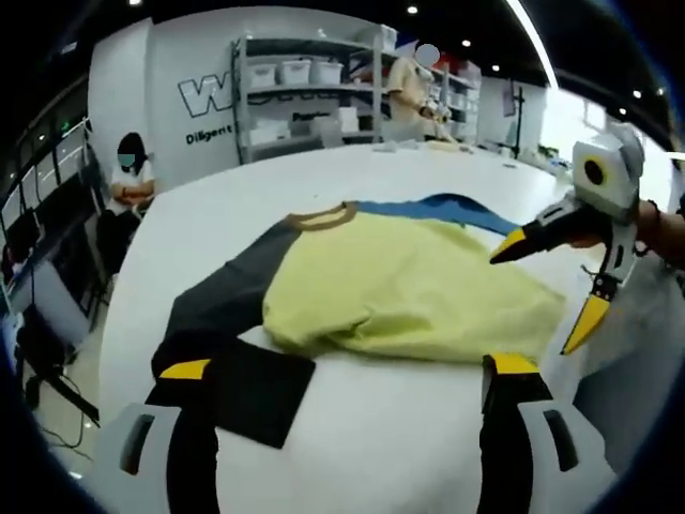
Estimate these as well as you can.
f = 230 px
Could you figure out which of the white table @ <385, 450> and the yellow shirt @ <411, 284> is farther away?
The yellow shirt is further away.
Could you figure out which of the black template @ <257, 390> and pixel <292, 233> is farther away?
Pixel <292, 233> is further away.
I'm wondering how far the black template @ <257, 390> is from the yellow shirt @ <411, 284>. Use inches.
That's roughly 8.3 inches.
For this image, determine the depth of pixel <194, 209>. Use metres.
0.503 metres, roughly.
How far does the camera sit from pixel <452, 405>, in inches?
The camera is 5.9 inches from pixel <452, 405>.
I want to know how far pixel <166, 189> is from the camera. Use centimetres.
Its depth is about 178.5 centimetres.
